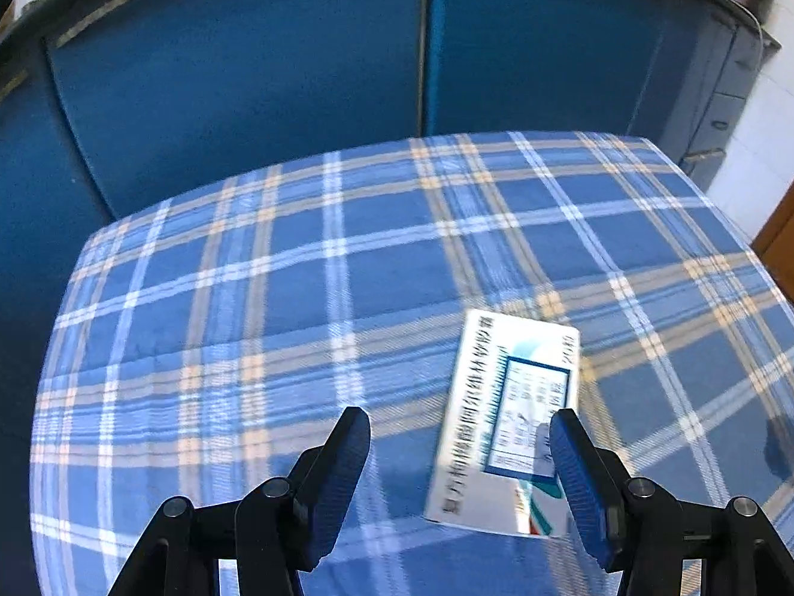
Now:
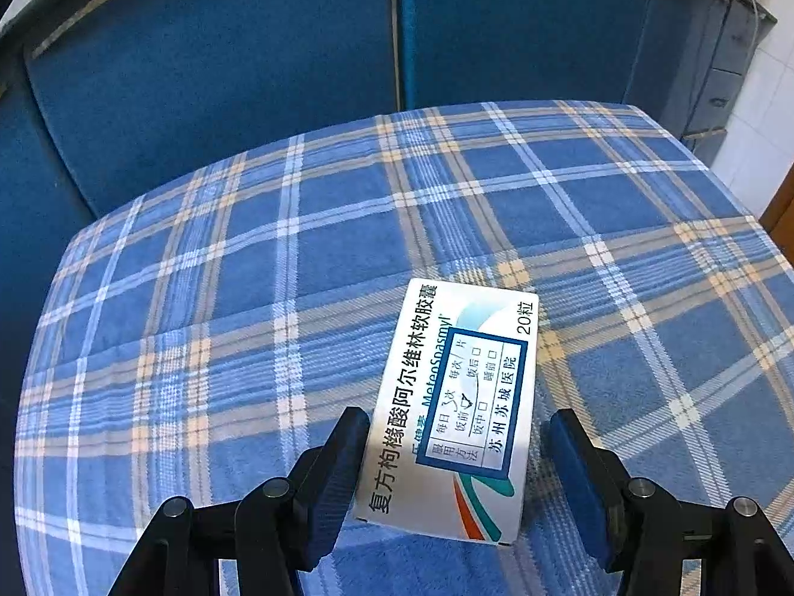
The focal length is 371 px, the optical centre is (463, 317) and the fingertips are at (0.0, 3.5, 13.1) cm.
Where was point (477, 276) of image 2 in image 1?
[520, 306]
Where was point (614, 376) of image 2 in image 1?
[635, 396]
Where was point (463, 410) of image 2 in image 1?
[521, 427]
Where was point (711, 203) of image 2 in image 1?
[716, 239]
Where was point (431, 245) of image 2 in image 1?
[476, 275]
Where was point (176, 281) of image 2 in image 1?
[218, 294]
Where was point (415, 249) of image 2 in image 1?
[462, 278]
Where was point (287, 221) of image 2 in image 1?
[333, 242]
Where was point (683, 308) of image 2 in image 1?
[692, 338]
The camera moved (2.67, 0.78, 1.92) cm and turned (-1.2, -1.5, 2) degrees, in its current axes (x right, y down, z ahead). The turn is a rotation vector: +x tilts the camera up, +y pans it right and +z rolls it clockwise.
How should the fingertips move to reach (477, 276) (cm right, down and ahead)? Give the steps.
Match in image 1: (520, 306)
Lens distortion: small
With the camera's turn undone = (520, 306) rotated by (1.2, 1.5, -2) degrees = (529, 296)
Shift in x = 529 − 477 = 52 px
Pixels from centre = 529 − 463 = 66 px
Depth = (focal length × move right − pixels from centre × move ahead) ÷ shift = (371 × 2.67 − 66 × 1.92) ÷ 52 = (990.57 − 126.72) ÷ 52 = 863.85 ÷ 52 = 16.6 cm
Right of the camera = (x − centre x) × depth ÷ focal length = (477 − 463) × 16.6 ÷ 371 = 0.6 cm
Down from the camera = (y − centre y) × depth ÷ focal length = (276 − 317) × 16.6 ÷ 371 = -1.8 cm
From the fingertips = (right, down, depth) − fingertips = (0.6, -1.8, 16.6) − (0.0, 3.5, 13.1) = (0.6, -5.3, 3.5) cm
Would closing now pinch that exact spot? no
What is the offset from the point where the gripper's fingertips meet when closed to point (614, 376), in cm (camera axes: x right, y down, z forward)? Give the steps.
Match in image 1: (635, 396)
Lens distortion: too large to triangulate
Estimated depth ≈ 14.1 cm
Right of the camera ≈ 6.1 cm
Down from the camera ≈ 2.4 cm
From the fingertips = (right, down, depth) − fingertips = (6.1, 2.4, 14.1) − (0.0, 3.5, 13.1) = (6.1, -1.1, 1.0) cm
Would closing now pinch that exact spot? no
